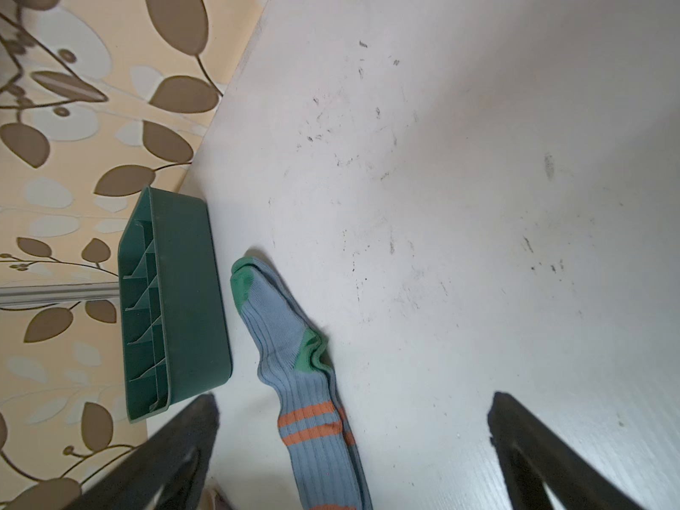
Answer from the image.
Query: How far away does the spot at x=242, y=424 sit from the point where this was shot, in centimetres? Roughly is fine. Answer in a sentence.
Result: Seen from the camera, the spot at x=242, y=424 lies at a depth of 41cm.
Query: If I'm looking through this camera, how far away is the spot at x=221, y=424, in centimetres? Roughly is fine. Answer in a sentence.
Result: The photo places the spot at x=221, y=424 at a depth of 45cm.
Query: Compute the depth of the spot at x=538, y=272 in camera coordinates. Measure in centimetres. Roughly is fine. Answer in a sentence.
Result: The spot at x=538, y=272 has a depth from the camera of 16cm.
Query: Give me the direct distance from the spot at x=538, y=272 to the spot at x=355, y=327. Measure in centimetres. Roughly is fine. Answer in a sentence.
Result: Taking depth into account, the spot at x=538, y=272 and the spot at x=355, y=327 are 15cm apart.
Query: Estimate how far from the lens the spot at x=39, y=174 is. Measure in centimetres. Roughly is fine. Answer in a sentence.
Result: Seen from the camera, the spot at x=39, y=174 lies at a depth of 51cm.
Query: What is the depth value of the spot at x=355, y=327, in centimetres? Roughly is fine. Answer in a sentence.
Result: Along the camera's viewing axis, the spot at x=355, y=327 is 26cm out.
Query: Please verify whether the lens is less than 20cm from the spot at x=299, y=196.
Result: nope
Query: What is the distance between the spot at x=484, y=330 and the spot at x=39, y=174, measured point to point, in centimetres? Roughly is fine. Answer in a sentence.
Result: Measured point to point, the spot at x=484, y=330 and the spot at x=39, y=174 are 71cm apart.
